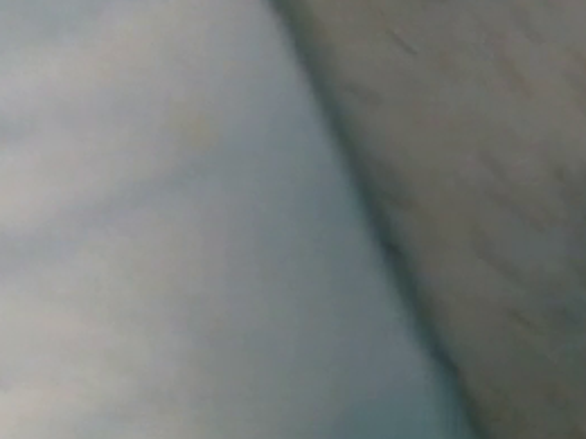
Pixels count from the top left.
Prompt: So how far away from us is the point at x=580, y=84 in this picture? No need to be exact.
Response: The camera is 0.10 m from the point at x=580, y=84.

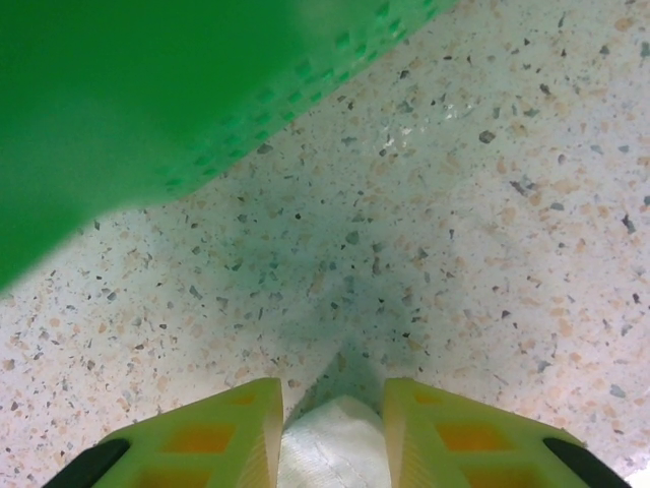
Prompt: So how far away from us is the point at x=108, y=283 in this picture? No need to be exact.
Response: The camera is 0.12 m from the point at x=108, y=283.

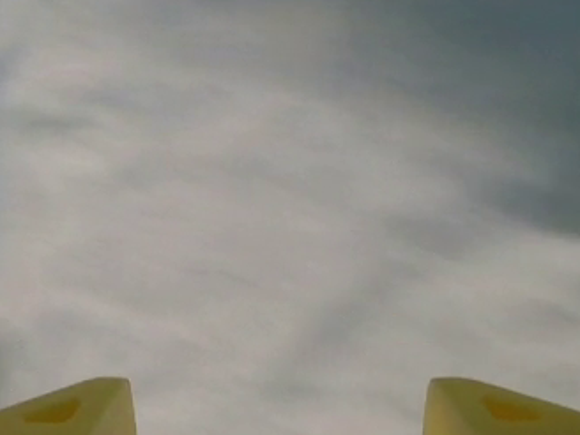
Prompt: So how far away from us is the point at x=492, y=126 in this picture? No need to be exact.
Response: The camera is 0.11 m from the point at x=492, y=126.

